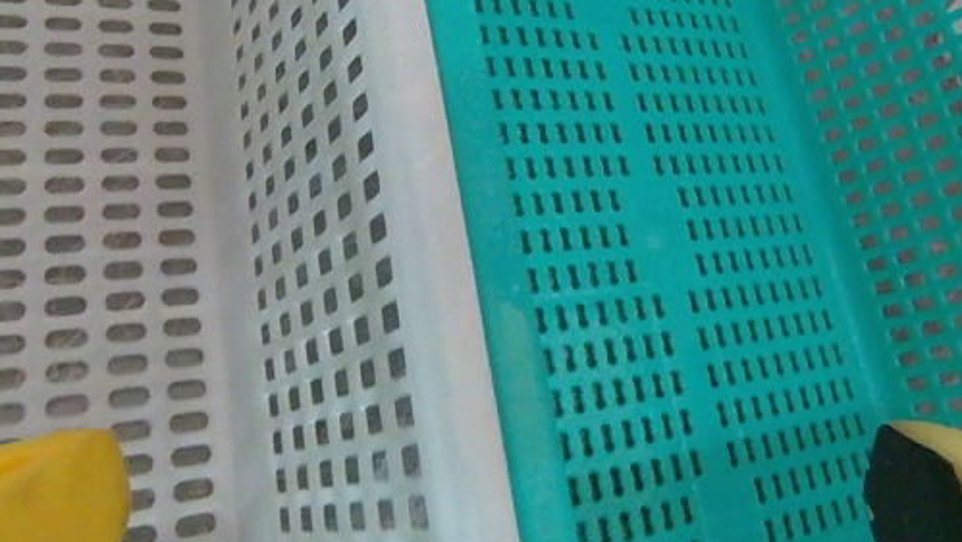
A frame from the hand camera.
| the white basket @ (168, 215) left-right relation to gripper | left |
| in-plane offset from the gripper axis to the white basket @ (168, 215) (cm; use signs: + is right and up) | (-11, -4) |
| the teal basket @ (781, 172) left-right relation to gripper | right |
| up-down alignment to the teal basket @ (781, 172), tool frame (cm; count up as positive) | -8 |
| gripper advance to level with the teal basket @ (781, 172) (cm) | 26 |
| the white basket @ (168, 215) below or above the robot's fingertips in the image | above |
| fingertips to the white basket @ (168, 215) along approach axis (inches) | 6 |
